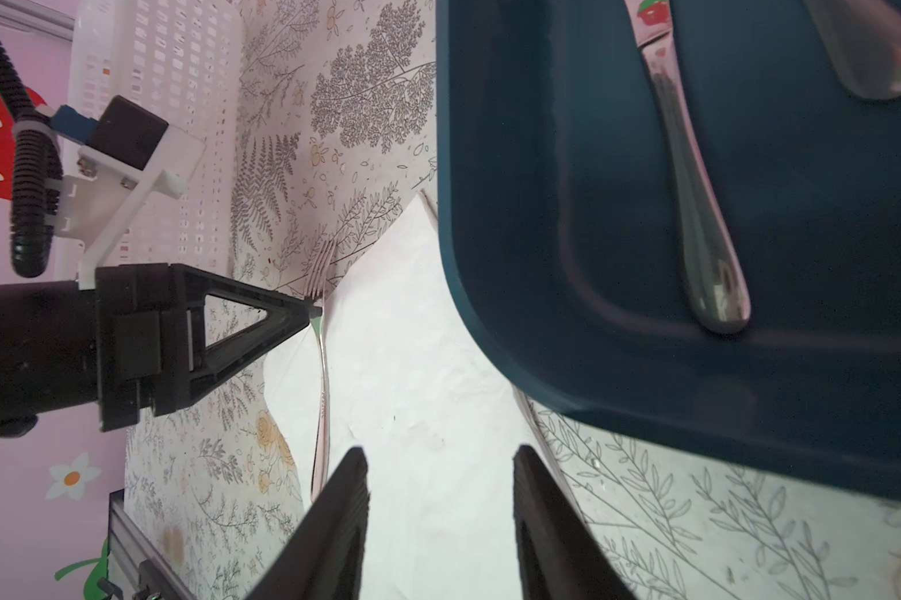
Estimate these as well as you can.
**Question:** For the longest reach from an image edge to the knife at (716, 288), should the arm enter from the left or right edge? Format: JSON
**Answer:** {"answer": "left"}

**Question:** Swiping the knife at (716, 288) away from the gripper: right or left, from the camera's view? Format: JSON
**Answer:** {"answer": "right"}

